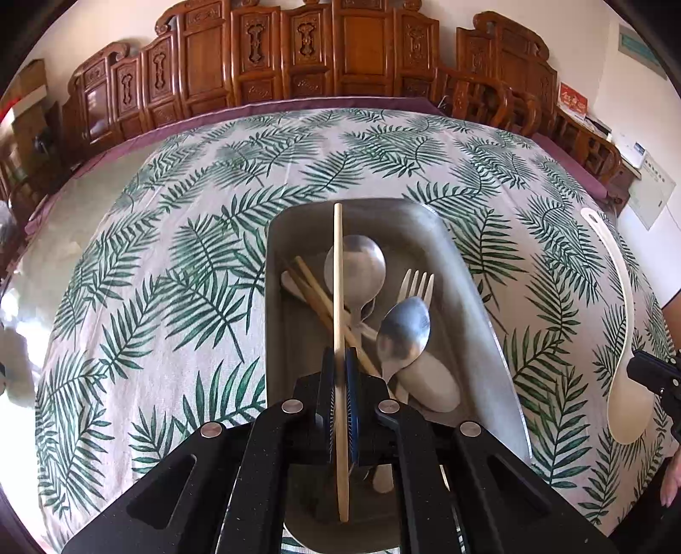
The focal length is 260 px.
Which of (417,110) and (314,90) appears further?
(314,90)

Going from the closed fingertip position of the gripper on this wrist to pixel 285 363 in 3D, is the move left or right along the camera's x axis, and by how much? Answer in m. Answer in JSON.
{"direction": "left", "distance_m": 0.035}

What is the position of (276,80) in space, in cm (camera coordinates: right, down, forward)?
(-27.3, -90.1, 83.7)

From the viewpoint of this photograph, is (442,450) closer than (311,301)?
Yes

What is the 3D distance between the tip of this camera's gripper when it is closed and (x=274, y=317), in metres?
0.044

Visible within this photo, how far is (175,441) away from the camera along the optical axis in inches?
5.17

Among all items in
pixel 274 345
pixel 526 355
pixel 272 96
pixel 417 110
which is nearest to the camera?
pixel 274 345

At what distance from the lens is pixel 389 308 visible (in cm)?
19.1

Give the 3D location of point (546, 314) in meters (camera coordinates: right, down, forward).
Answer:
(0.198, 0.023, 0.194)

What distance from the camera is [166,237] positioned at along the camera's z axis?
0.790 ft

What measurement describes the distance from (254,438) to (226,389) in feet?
0.364

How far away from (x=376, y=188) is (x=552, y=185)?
38.1 cm

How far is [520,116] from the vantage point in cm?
57.3

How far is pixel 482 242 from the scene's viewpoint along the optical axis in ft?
0.797

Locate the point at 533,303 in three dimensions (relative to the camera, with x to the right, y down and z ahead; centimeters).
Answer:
(18.6, 1.2, 20.1)

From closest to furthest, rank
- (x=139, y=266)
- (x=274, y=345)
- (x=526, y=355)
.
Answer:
(x=274, y=345) → (x=526, y=355) → (x=139, y=266)

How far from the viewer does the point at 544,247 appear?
0.246 meters

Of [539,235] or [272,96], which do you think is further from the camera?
[272,96]

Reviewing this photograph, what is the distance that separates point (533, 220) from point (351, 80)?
3.367ft

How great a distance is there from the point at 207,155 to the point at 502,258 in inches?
17.54

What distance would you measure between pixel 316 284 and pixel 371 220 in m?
0.065

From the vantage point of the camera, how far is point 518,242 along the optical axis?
0.246 meters

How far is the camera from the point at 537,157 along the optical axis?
43.0 centimetres

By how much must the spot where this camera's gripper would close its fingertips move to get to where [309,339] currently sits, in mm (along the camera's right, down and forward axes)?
(-21, -1, 47)

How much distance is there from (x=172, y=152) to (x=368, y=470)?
1.826ft

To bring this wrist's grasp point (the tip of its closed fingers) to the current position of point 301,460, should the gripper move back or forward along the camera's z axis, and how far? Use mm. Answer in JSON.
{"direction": "back", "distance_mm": 63}

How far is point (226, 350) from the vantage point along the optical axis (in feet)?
0.569
